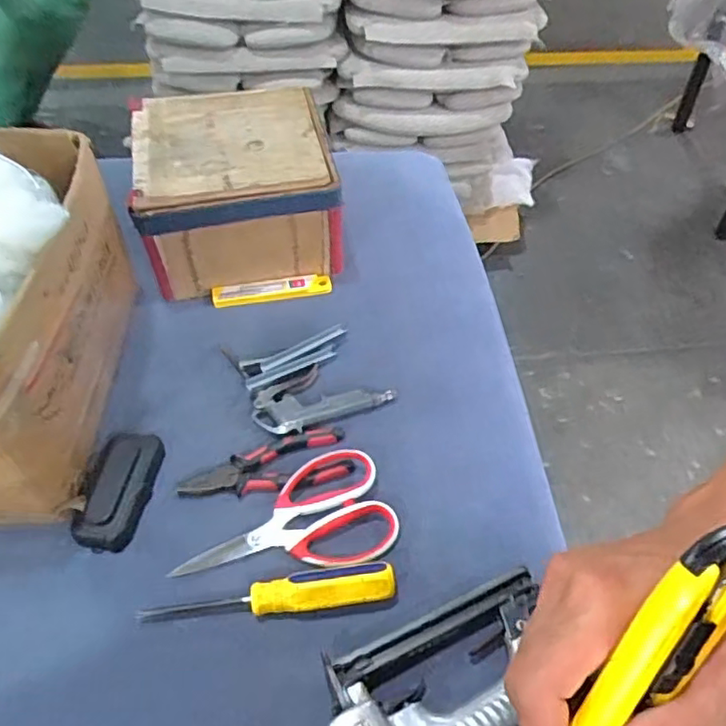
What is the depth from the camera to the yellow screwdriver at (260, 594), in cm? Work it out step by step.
Edges: (138, 618), (396, 578)
Real size parallel to the image plane ≈ 20.4 cm
Size in the image = √((396 − 138)² + (618 − 578)²) = 261 px
Focal length ≈ 640 px
Depth = focal length × real size / size in the image = 640 × 20.4 / 261 = 50.0 cm
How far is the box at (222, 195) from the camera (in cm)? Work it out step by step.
Edges: (127, 201), (342, 201)
Real size parallel to the image plane ≈ 24.8 cm
Size in the image = 342 − 127 = 215 px
Depth = focal length × real size / size in the image = 640 × 24.8 / 215 = 73.8 cm
